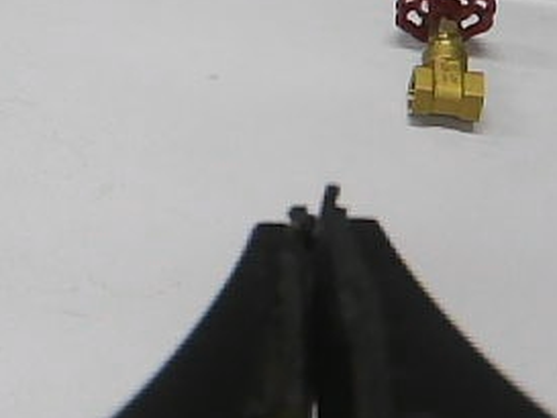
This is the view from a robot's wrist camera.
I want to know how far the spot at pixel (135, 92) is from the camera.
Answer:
approx. 19.1 in
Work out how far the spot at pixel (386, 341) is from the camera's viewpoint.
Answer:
approx. 3.6 in
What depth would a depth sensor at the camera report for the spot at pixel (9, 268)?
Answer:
approx. 16.2 in
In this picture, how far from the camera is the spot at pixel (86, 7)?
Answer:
approx. 20.7 in
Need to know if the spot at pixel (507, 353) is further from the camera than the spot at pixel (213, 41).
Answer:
no
